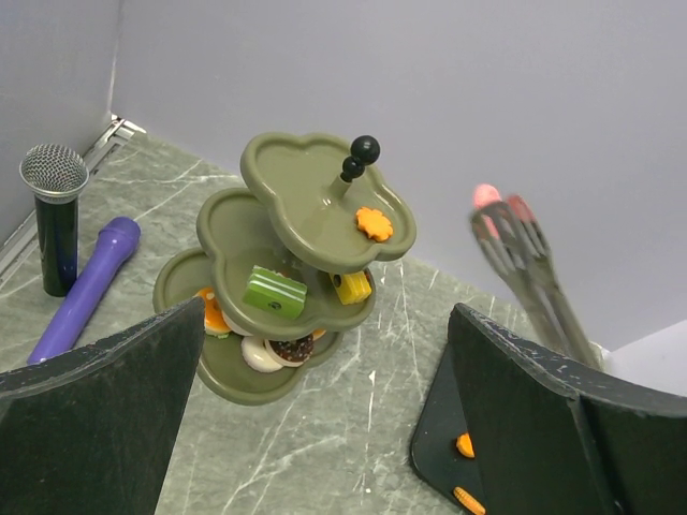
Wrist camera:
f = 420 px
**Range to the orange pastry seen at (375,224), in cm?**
Somewhere near 44.4 cm.

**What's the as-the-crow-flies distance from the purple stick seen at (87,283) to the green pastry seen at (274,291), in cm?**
Straight line: 24.0 cm.

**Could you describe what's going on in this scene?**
A green tiered stand holding small toy-like foods sits on a grey marbled surface, with a black microphone and a purple stick-shaped object to its left. On the right, tongs hold something pink above a dark tray with small orange pieces. Two dark gripper fingers reach in from the bottom of the view.

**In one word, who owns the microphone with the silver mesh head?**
Unknown

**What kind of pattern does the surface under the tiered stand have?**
It has a grey marbled pattern with pale, whitish veins.

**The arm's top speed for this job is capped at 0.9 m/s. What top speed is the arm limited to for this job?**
0.9 m/s

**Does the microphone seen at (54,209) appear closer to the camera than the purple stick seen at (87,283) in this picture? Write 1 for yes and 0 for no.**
1

